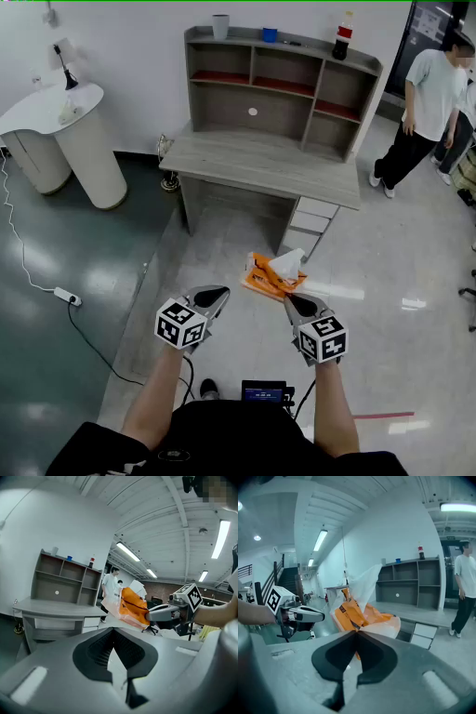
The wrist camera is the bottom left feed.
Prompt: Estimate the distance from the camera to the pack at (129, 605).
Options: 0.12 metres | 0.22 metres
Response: 0.22 metres

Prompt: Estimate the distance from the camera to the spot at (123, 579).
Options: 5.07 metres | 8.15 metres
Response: 5.07 metres

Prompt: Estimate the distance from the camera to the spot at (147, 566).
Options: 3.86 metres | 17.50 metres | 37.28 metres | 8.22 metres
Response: 3.86 metres

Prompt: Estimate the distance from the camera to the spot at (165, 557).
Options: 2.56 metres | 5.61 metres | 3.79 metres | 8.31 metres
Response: 2.56 metres

